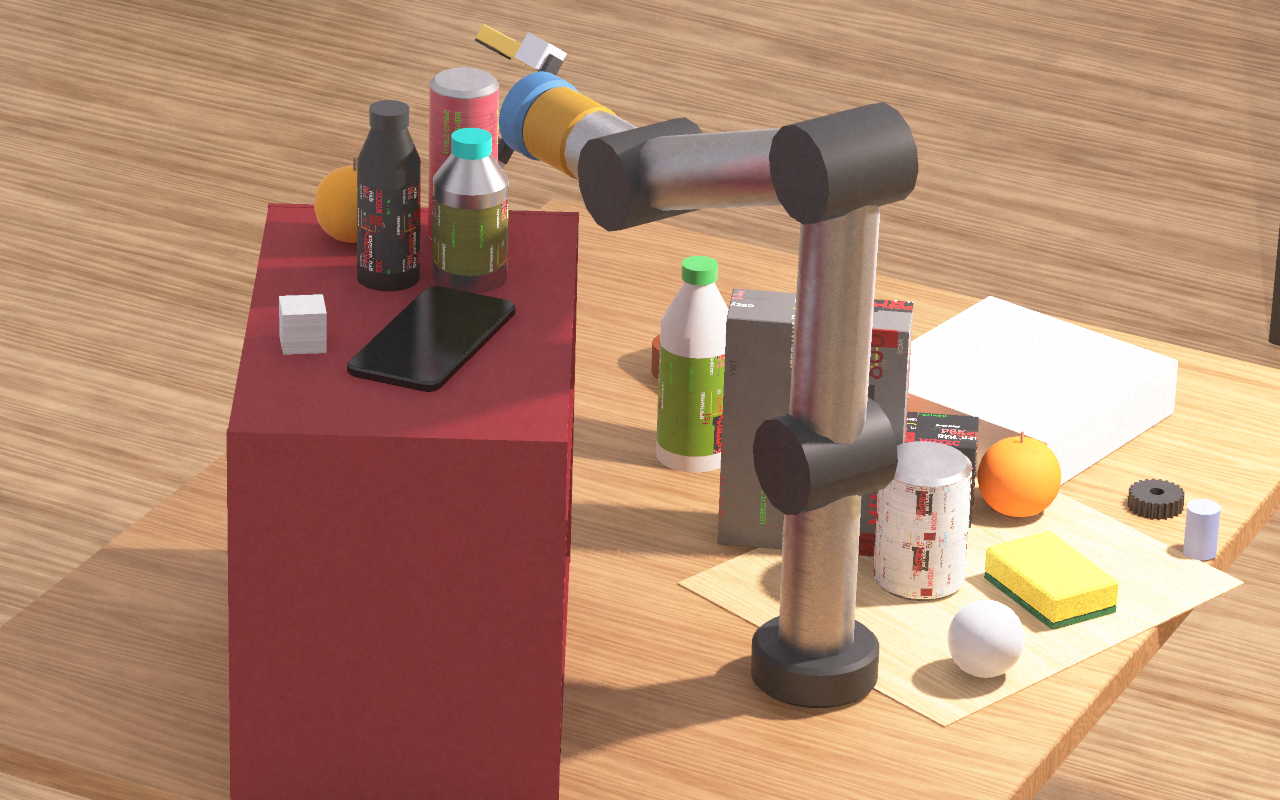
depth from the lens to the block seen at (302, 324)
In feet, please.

12 feet.

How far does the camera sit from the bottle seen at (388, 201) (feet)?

12 feet.

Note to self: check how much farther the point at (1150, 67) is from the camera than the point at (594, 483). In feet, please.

8 feet.

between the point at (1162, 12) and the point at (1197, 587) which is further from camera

The point at (1162, 12).

